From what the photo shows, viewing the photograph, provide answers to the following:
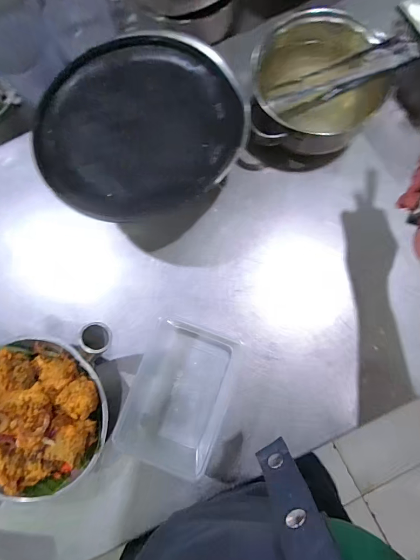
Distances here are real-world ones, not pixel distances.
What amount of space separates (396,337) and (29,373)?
0.50m

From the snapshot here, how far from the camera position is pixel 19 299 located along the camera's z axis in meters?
0.50

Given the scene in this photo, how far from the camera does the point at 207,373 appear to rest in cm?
45.5

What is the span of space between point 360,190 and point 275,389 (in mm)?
316

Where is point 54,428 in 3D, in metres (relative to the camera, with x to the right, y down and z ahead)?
(-0.196, 0.188, 0.413)

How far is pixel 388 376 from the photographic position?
0.44 metres

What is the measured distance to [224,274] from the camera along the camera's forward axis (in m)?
0.48

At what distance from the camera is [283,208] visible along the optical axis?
0.49 metres

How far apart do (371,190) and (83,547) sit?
0.65m

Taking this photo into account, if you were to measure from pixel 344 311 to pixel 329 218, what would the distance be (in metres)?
0.14

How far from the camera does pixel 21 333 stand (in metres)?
0.49

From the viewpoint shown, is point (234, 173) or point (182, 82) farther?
point (234, 173)

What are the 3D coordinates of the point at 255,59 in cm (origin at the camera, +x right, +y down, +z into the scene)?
(6.1, -29.4, 43.7)

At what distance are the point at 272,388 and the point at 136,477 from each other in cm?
21.7

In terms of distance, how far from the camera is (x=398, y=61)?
0.42 metres

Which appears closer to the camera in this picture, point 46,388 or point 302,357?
point 46,388

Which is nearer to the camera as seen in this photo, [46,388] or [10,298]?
[46,388]

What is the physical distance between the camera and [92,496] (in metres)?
0.45

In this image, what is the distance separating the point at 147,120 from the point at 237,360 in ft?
1.12

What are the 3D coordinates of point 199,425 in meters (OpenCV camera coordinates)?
(-0.014, 0.196, 0.440)

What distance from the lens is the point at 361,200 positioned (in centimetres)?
48.6
